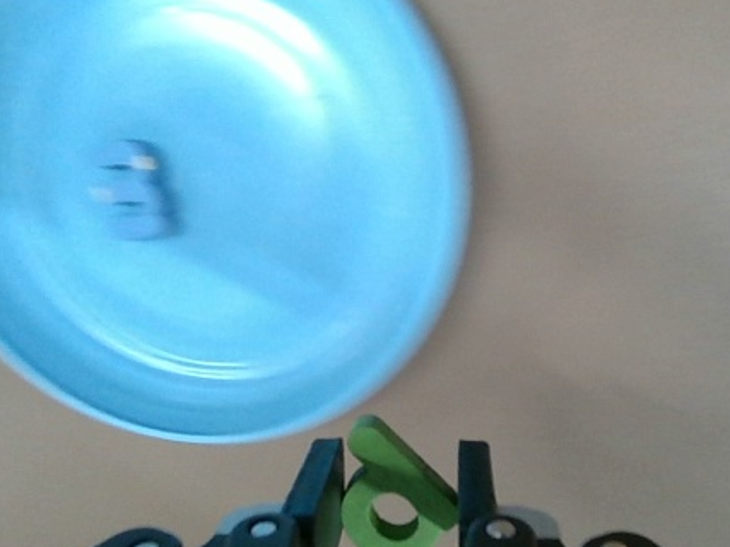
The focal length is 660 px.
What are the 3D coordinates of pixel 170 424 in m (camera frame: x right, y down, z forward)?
(-0.075, 0.059, 0.269)

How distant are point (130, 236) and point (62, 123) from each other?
47mm

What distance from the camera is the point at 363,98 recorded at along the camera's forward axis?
9.06 inches

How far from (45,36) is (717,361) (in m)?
0.272

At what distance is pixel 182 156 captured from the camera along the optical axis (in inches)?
9.87

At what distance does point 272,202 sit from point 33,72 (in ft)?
0.313

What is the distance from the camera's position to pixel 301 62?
23.2 centimetres

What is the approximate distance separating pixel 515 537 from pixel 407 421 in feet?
0.521

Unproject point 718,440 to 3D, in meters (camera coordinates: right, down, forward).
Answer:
(0.140, 0.067, 0.250)

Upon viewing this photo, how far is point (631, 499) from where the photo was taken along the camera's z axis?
0.266 metres

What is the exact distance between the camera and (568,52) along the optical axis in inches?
8.57

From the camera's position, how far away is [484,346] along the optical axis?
0.256 m

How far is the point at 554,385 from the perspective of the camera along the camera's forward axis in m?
0.256

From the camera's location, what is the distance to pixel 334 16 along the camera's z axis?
0.725 ft

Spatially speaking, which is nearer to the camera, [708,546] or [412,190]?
[412,190]

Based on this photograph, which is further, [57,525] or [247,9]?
[57,525]

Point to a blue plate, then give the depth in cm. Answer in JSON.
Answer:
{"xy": [178, 142], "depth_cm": 24.9}

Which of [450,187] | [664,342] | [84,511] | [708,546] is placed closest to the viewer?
[450,187]
